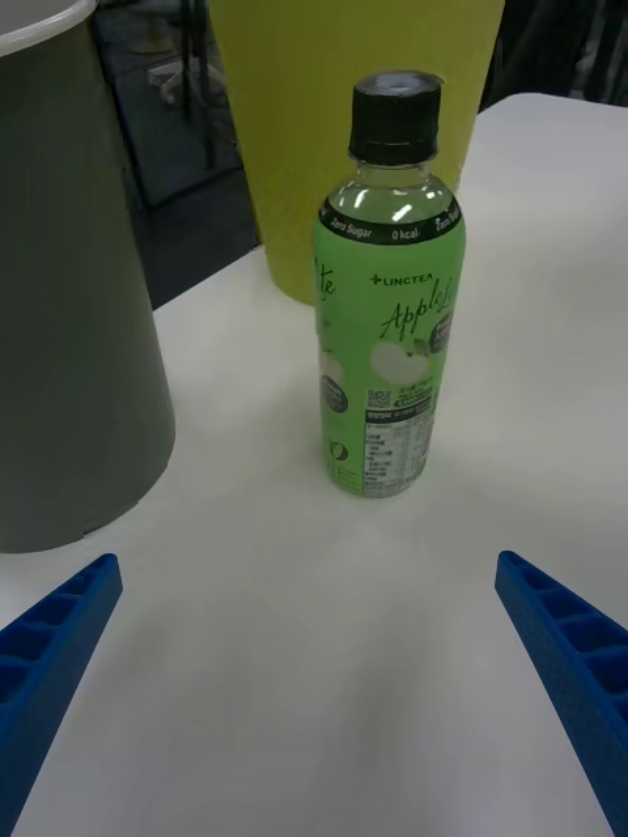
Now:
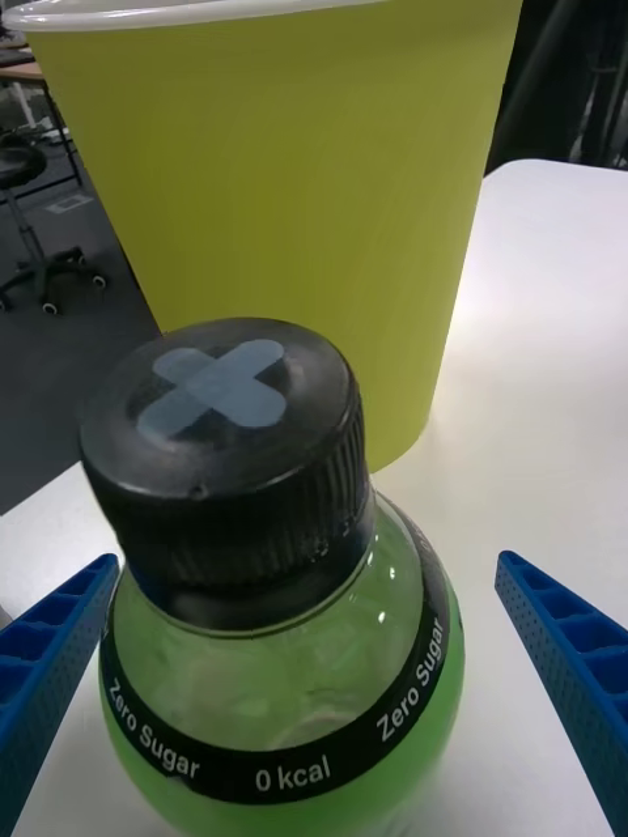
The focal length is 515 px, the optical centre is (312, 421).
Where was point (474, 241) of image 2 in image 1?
[478, 156]
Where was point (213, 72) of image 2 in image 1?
out of view
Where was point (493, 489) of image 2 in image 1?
[482, 314]
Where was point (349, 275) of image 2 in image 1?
hidden
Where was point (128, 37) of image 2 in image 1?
out of view
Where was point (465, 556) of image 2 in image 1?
[460, 348]
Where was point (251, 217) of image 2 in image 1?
[342, 84]
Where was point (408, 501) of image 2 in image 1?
hidden
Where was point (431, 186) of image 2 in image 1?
[453, 70]
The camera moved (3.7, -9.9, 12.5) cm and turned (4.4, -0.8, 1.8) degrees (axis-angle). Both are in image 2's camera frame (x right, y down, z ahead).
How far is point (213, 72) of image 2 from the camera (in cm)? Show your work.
Same point in image 1: out of view, so can't triangulate
Depth by eye ~ 14.6 cm
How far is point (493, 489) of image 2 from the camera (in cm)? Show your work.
Same point in image 1: (482, 314)
Lens distortion: small
Without the rotation = (482, 314) rotated by (-4.4, 0.8, -1.8) degrees = (485, 349)
Parallax in y = 349 - 489 = -140 px
Pixels from centre = 349 - 421 = -72 px
Depth = (focal length * move down - pixels from centre * move ahead) / parallax = (515 * (-9.9) - (-72) * 12.5) / (-140) = (-5098.5 - (-900)) / (-140) = -4198.5 / (-140) = 30.0 cm
